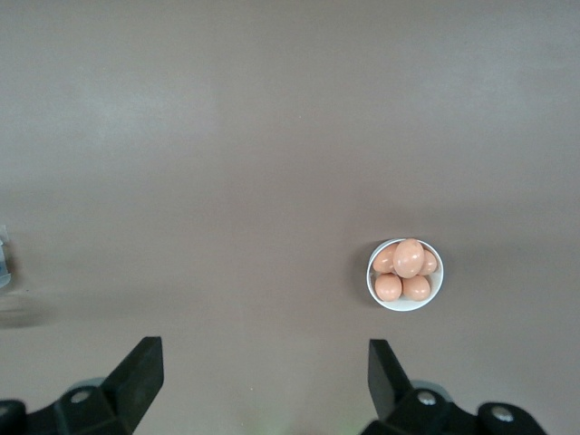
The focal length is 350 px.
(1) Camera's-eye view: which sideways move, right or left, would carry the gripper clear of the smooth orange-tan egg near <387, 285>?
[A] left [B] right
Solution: [A] left
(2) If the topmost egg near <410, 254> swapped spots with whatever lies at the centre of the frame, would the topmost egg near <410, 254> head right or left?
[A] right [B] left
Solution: [B] left
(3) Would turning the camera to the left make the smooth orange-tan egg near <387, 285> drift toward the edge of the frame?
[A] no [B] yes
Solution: [B] yes
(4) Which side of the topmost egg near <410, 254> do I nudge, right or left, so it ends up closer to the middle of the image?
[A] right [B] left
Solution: [A] right
